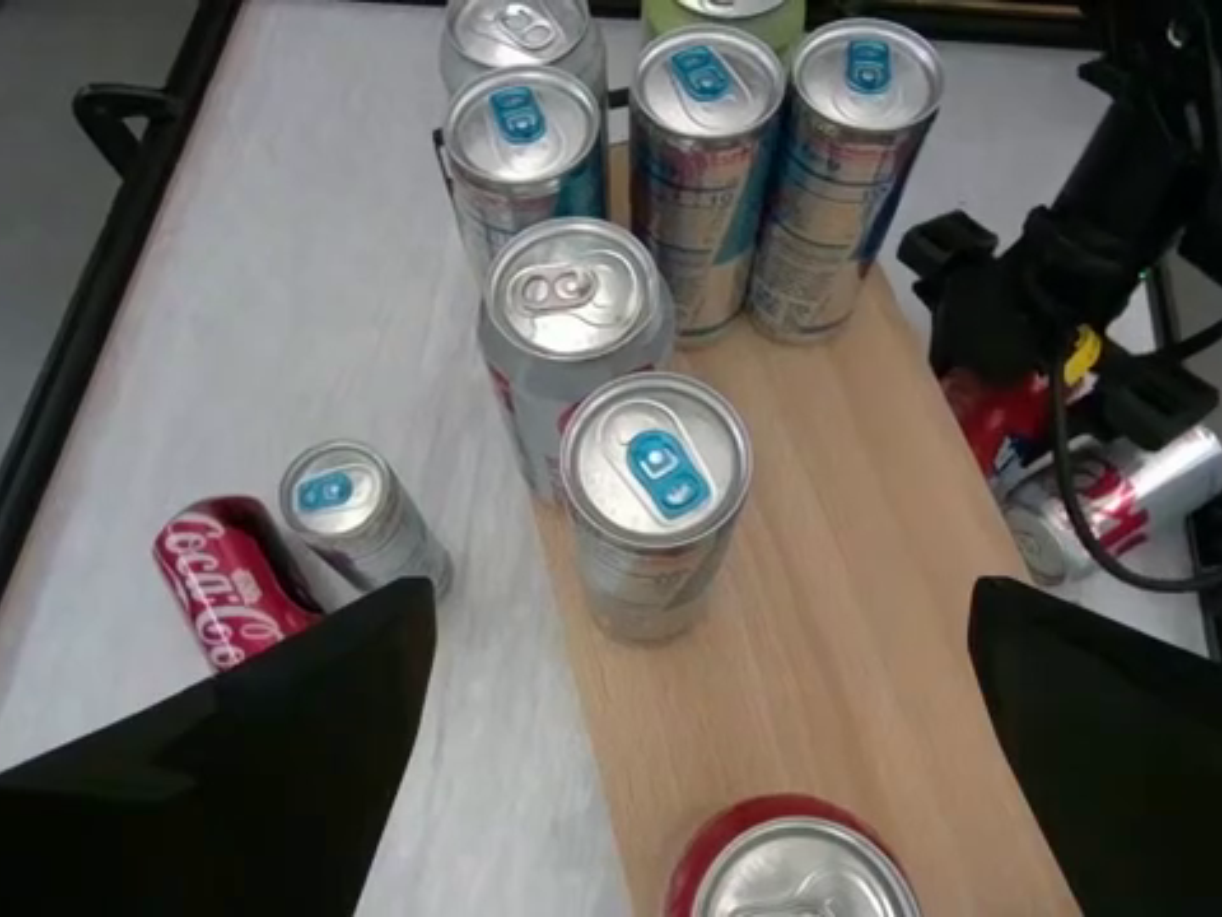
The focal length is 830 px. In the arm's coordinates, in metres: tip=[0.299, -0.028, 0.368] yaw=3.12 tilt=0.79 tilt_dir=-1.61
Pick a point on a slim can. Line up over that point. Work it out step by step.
Slim can: at (653, 449)
Going straight down, the gripper lands at: (641, 772)
Error right in the image ≈ 0.000 m
Error up in the image ≈ 0.071 m
Image right, in the arm's axes = (cos(yaw), sin(yaw)) = (cos(3.12), sin(3.12)) = (-1.000, 0.022)
Image up, in the arm's axes = (-sin(yaw), cos(yaw)) = (-0.022, -1.000)
Move = error right · image right + error up · image up = 0.000 · (-1.000, 0.022) + 0.071 · (-0.022, -1.000) = (-0.002, -0.071) m
New position = tip + move = (0.299, -0.028) + (-0.002, -0.071) = (0.297, -0.099) m
Distance to move = √((-0.002)² + (-0.071)²) = 0.071 m
Lined up before moving (within 0.02 m)? 0.071 ≥ 0.02, so no
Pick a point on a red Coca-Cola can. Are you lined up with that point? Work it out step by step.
Red Coca-Cola can: at (222, 559)
Going straight down, the gripper lands at: (641, 772)
Error right in the image ≈ -0.217 m
Error up in the image ≈ 0.114 m
Image right, in the arm's axes = (cos(yaw), sin(yaw)) = (cos(3.12), sin(3.12)) = (-1.000, 0.022)
Image up, in the arm's axes = (-sin(yaw), cos(yaw)) = (-0.022, -1.000)
Move = error right · image right + error up · image up = -0.217 · (-1.000, 0.022) + 0.114 · (-0.022, -1.000) = (0.214, -0.119) m
New position = tip + move = (0.299, -0.028) + (0.214, -0.119) = (0.513, -0.147) m
Distance to move = √(0.214² + (-0.119)²) = 0.245 m
Lined up (within 0.02 m)? 0.245 ≥ 0.02, so no
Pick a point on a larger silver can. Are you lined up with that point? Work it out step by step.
Larger silver can: at (523, 128)
Going straight down, the gripper lands at: (641, 772)
Error right in the image ≈ -0.040 m
Error up in the image ≈ 0.186 m
Image right, in the arm's axes = (cos(yaw), sin(yaw)) = (cos(3.12), sin(3.12)) = (-1.000, 0.022)
Image up, in the arm's axes = (-sin(yaw), cos(yaw)) = (-0.022, -1.000)
Move = error right · image right + error up · image up = -0.040 · (-1.000, 0.022) + 0.186 · (-0.022, -1.000) = (0.036, -0.187) m
New position = tip + move = (0.299, -0.028) + (0.036, -0.187) = (0.335, -0.215) m
Distance to move = √(0.036² + (-0.187)²) = 0.190 m
Lined up (within 0.02 m)? 0.190 ≥ 0.02, so no
